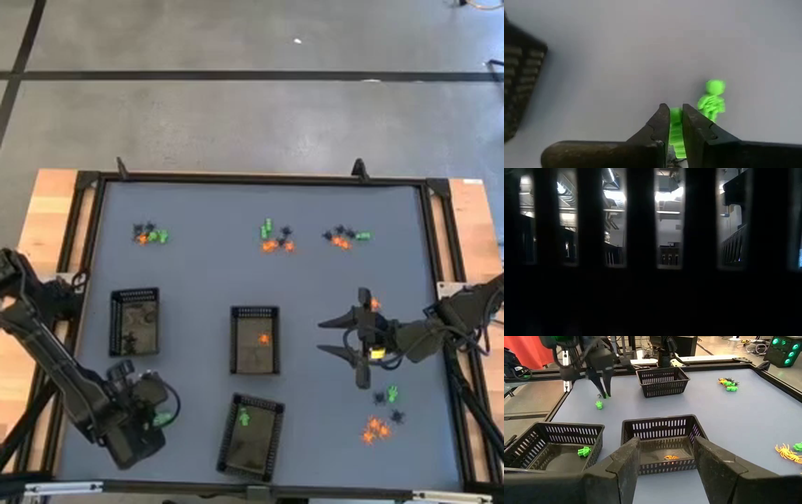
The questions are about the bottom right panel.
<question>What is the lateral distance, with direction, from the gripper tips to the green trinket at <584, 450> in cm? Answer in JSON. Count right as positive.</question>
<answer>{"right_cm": -15.0}</answer>
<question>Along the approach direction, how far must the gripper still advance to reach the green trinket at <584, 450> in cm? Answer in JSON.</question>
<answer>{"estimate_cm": 17.1}</answer>
